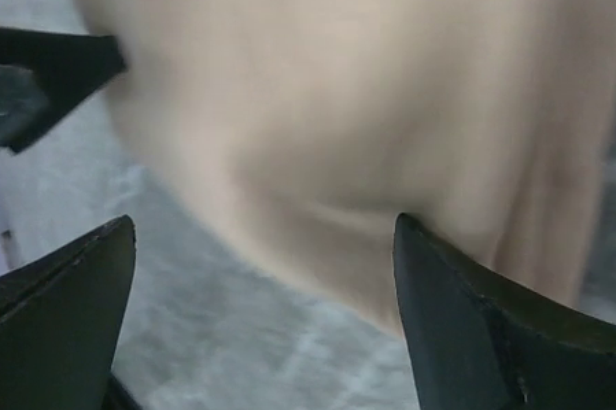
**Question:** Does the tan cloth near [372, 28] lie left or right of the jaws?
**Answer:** right

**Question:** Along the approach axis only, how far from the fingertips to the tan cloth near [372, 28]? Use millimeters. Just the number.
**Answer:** 31

